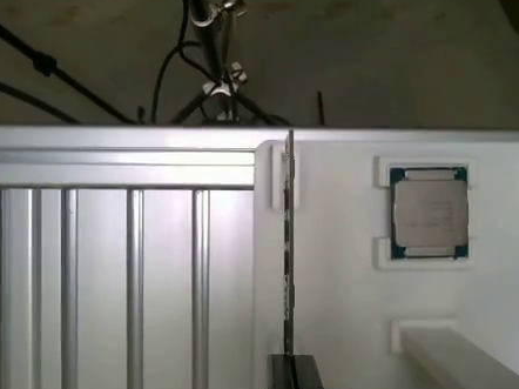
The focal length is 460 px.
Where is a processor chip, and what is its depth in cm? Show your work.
Pixel: (429, 196)
Opposite edges: (428, 169), (430, 257)
Size in the image = sqrt((430 - 428)^2 + (257 - 169)^2) = 88 px
Actual size: about 5.0 cm
Distance from the camera = focal length * actual size / size in the image = 460 * 5.0 / 88 = 26.1 cm
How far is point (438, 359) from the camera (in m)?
0.22
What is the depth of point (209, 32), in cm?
47.5
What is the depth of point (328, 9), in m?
1.14
